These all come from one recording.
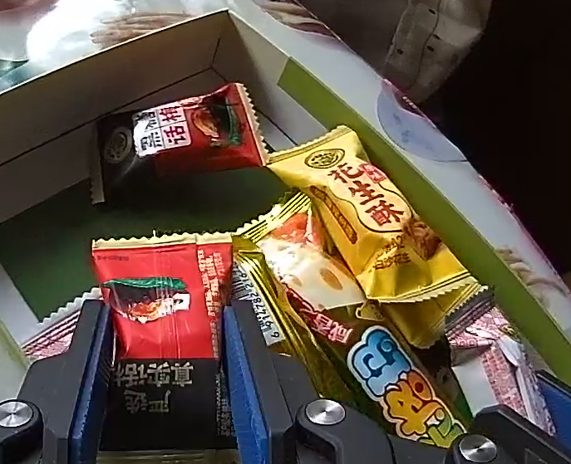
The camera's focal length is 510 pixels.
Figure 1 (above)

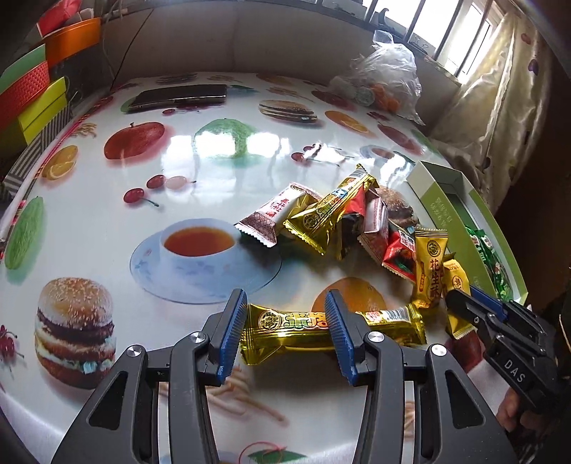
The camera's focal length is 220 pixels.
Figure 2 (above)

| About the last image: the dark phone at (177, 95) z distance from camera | 262 millimeters |
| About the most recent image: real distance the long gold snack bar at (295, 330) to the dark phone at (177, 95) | 357 millimeters |
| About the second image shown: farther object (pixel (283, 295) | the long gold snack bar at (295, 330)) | Pixel (283, 295) |
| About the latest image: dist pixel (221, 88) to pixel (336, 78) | 269 millimeters |
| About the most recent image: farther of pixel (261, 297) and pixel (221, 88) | Pixel (221, 88) |
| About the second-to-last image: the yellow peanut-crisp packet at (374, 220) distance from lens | 156 millimeters |
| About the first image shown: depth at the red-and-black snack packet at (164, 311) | 119 millimeters |
